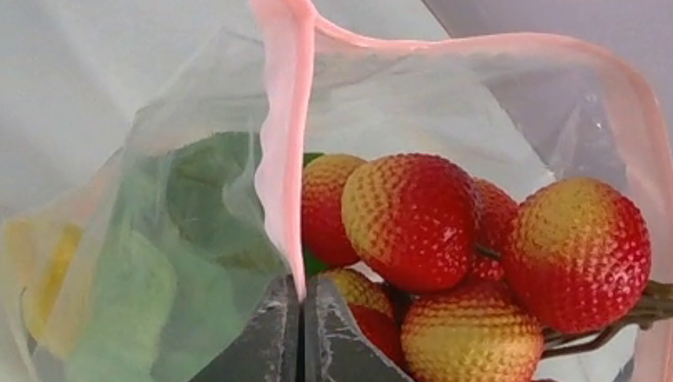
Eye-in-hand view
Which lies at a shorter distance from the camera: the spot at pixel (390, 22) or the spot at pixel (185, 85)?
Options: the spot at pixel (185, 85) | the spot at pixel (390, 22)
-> the spot at pixel (185, 85)
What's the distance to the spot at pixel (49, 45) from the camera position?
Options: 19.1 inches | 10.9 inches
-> 19.1 inches
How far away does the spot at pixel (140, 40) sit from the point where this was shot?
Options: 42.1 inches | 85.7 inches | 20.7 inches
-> 20.7 inches
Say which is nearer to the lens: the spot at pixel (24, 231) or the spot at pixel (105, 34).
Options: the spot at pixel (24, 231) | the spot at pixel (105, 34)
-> the spot at pixel (24, 231)
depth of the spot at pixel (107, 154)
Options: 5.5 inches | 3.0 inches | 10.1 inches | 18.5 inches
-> 18.5 inches
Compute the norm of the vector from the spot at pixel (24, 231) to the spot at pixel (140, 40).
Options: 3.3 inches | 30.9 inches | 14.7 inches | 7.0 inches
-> 7.0 inches
